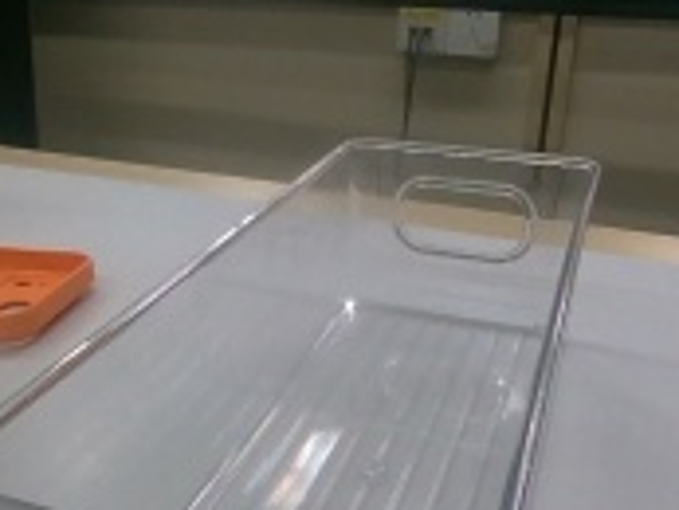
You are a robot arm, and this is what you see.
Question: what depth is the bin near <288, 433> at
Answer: 11 inches

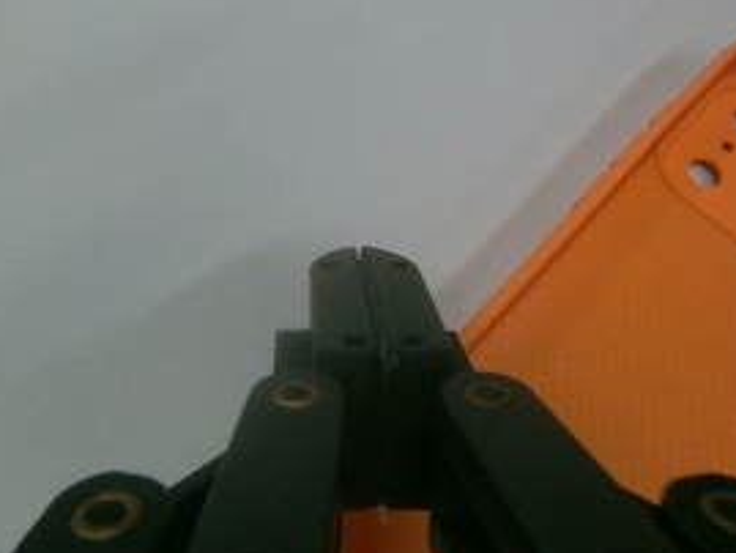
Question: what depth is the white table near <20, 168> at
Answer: 5 inches

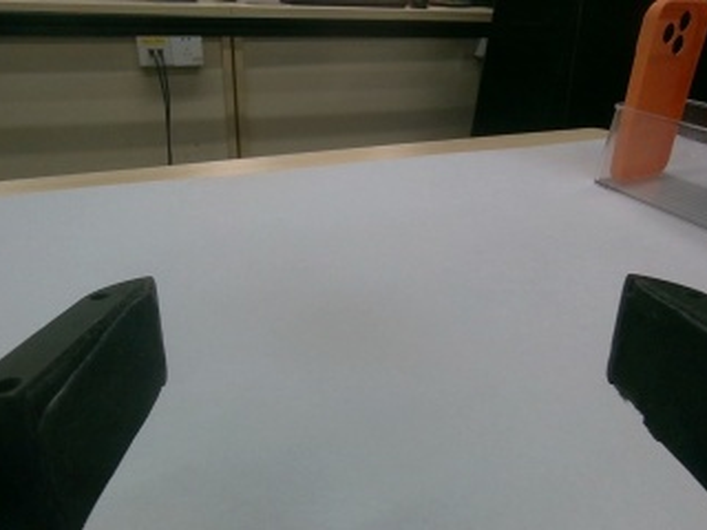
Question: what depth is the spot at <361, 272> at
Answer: 12 inches

